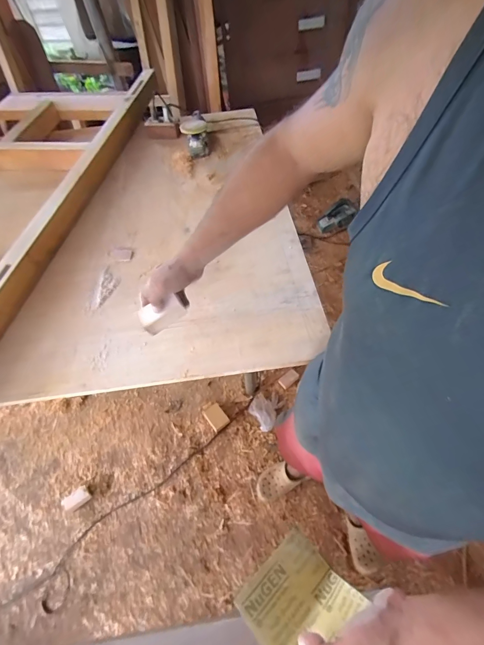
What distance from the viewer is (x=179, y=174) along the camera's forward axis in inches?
41.78

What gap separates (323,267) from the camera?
1969mm

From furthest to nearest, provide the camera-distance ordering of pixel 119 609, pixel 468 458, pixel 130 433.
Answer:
pixel 130 433 > pixel 119 609 > pixel 468 458

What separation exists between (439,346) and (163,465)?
1.360m

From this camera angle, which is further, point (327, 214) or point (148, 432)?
point (327, 214)

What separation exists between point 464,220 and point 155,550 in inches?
55.04

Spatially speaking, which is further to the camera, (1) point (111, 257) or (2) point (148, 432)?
(2) point (148, 432)

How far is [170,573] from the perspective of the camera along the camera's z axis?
3.651 feet

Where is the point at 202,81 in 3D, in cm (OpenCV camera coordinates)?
(-25.2, -155.1, 202.9)

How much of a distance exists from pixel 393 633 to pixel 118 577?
1172mm

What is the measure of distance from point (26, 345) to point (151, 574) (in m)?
0.954

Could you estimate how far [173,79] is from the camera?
1.952 metres

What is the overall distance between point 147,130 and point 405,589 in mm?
1877

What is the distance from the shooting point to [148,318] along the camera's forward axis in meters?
0.583

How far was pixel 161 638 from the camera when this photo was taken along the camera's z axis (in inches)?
18.81

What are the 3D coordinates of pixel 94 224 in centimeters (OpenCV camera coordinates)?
(-43.4, -28.9, 93.2)

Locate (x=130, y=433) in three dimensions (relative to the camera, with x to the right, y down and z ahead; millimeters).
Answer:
(-505, 503, 1428)

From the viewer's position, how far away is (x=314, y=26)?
1.907m

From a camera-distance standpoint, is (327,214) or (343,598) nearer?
(343,598)

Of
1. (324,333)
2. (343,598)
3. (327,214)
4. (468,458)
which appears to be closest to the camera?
(468,458)

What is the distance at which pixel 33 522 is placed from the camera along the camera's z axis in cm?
123.6

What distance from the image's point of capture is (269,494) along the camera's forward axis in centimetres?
122.0

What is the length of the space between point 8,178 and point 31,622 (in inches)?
60.52
